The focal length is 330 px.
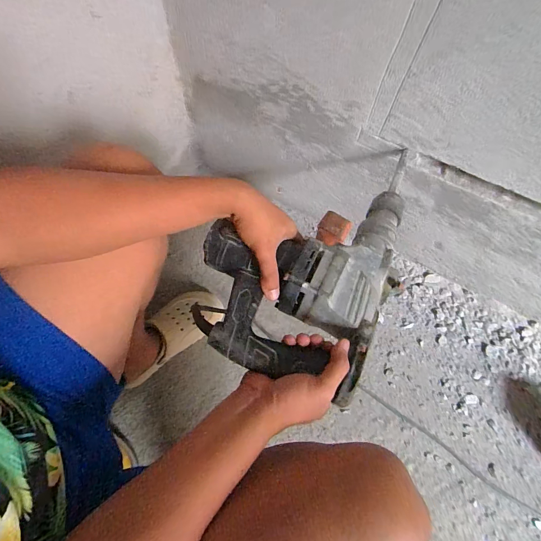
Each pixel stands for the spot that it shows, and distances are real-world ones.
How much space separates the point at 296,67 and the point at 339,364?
507 mm

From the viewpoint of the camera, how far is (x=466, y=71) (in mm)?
449

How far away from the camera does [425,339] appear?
76.8cm

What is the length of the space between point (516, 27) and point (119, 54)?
583 millimetres

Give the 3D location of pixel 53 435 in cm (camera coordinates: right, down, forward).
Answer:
(-22.9, 17.4, 34.3)

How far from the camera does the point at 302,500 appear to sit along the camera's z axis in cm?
30.4

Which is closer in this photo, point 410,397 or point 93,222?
point 93,222

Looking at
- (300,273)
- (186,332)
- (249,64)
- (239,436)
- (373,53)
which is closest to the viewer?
(239,436)

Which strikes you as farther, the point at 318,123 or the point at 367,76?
the point at 318,123

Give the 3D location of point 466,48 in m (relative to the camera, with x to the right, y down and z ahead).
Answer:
(0.256, -0.290, 0.426)

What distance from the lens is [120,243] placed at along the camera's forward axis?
0.351 metres

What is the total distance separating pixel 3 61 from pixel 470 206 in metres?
0.764

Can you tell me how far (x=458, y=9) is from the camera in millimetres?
396

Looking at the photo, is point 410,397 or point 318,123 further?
point 410,397

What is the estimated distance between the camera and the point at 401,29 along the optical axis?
446 millimetres

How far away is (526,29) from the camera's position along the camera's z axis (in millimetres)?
380

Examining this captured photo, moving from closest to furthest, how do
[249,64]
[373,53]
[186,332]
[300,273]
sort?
[300,273] → [373,53] → [249,64] → [186,332]

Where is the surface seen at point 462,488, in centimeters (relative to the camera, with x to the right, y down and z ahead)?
(38.0, 43.2, 64.5)

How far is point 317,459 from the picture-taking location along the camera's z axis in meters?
0.338

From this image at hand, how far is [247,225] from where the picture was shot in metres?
0.377

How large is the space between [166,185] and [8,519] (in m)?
0.310

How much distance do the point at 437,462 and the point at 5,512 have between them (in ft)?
2.339

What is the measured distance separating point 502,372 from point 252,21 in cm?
86.8
